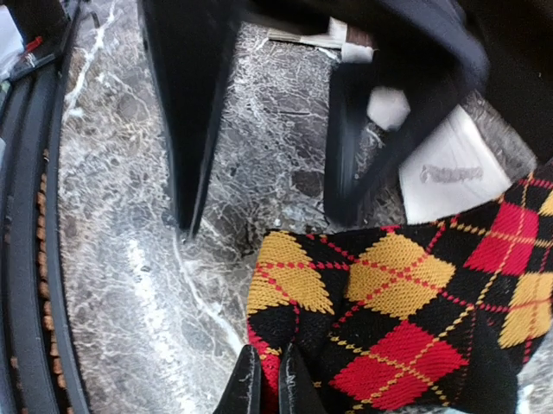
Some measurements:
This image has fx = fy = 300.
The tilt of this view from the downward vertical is 30°.
